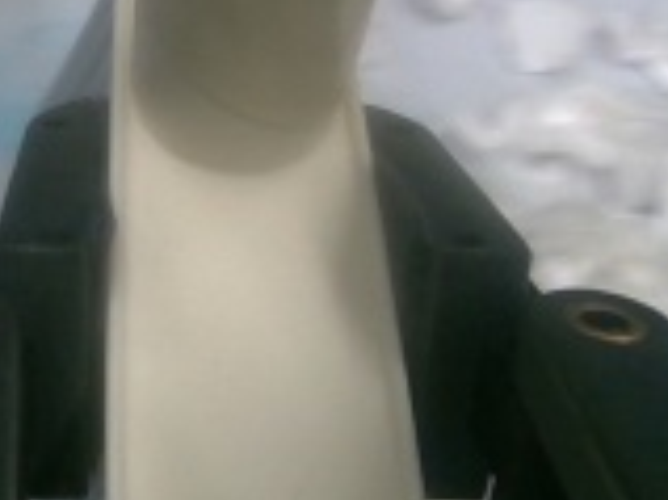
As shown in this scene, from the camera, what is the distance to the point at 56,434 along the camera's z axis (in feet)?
0.25

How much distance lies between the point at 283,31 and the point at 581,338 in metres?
0.04

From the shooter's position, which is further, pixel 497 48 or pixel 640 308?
pixel 497 48

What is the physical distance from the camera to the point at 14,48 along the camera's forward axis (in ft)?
0.64

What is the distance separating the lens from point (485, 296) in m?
0.08

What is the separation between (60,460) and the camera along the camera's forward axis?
0.08 meters

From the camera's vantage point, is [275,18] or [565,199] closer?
[275,18]

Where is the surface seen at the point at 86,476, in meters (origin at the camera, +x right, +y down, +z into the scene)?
(-0.022, 0.020, 0.079)

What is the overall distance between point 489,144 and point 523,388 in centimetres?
14.9

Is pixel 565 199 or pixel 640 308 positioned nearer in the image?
pixel 640 308

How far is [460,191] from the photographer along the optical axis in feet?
0.30

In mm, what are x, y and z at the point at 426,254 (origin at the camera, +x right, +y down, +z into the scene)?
(8, 0, 84)

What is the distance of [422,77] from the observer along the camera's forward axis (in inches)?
8.86

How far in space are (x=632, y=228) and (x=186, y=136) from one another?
0.492 feet

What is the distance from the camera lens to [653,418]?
0.07m

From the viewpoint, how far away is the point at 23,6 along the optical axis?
200mm

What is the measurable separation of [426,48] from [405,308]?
15.4 centimetres

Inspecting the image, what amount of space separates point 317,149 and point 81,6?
13.1 centimetres

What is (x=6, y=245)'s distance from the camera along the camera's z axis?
0.248ft

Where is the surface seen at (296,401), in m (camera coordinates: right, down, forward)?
(-0.004, 0.013, 0.081)

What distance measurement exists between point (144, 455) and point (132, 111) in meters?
0.04
